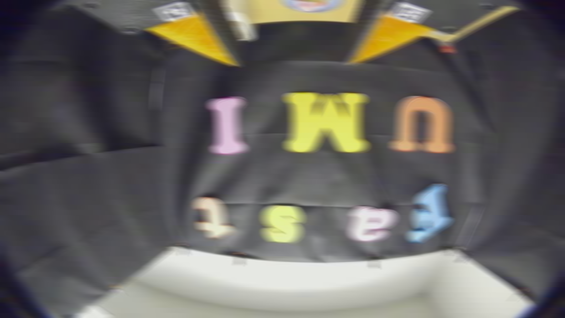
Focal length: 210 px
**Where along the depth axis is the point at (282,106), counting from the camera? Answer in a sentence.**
Seen from the camera, the point at (282,106) lies at a depth of 882 mm.

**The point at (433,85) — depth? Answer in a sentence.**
Seen from the camera, the point at (433,85) lies at a depth of 729 mm.

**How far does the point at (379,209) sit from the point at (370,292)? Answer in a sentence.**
The estimated distance from the point at (379,209) to the point at (370,292) is 909 mm.

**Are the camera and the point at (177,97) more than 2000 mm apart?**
No

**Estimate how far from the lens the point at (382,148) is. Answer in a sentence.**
The distance between the lens and the point at (382,148) is 861 mm.

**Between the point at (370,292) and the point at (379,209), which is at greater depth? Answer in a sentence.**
Of the point at (370,292) and the point at (379,209), the more remote from the camera is the point at (370,292).

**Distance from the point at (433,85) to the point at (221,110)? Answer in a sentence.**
Between the point at (221,110) and the point at (433,85), the distance is 1024 mm.

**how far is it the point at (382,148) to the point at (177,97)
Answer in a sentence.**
distance from the point at (382,148) to the point at (177,97) is roughly 998 mm

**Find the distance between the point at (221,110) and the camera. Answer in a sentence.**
The point at (221,110) has a depth from the camera of 894 mm.

